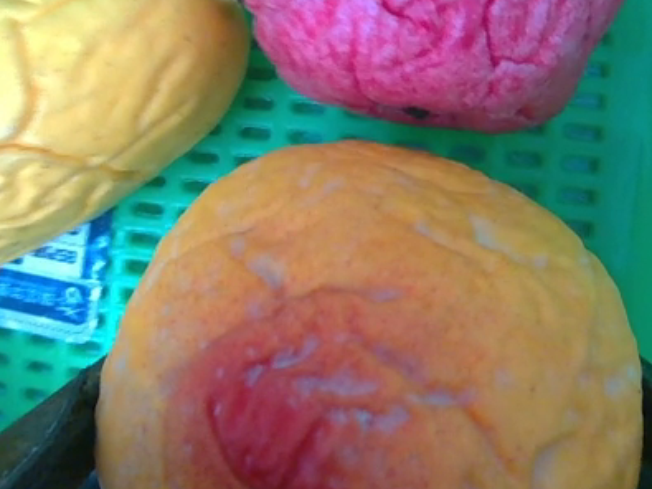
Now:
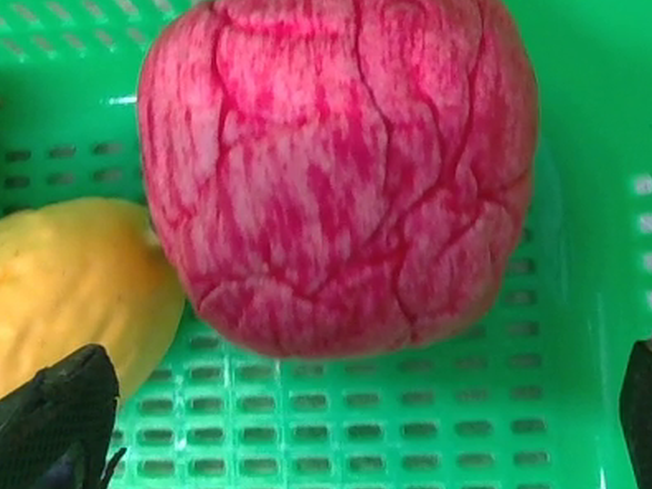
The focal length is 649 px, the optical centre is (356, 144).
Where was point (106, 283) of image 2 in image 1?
[175, 25]
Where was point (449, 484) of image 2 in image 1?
hidden
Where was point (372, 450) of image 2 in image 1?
hidden
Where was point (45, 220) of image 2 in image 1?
out of view
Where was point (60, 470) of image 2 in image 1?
on the gripper
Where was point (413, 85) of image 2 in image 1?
out of view
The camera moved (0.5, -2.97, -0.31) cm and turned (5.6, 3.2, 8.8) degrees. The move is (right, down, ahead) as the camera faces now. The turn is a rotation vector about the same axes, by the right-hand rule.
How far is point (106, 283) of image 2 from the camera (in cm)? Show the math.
Same point in image 1: (175, 25)
Lens distortion: small
Corrected for the turn = (175, 25) rotated by (-5.6, -3.2, -8.8) degrees = (126, 120)
Parallax in y = 120 - 283 = -163 px
Pixels from centre = 120 - 144 = -24 px
Depth = (focal length × move down - pixels from centre × move ahead) / parallax = (649 × (-2.97) - (-24) × (-0.31)) / (-163) = (-1927.53 - 7.44) / (-163) = -1934.97 / (-163) = 11.9 cm
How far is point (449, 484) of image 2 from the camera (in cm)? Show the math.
Same point in image 1: hidden, so can't triangulate
Depth ≈ 13.8 cm
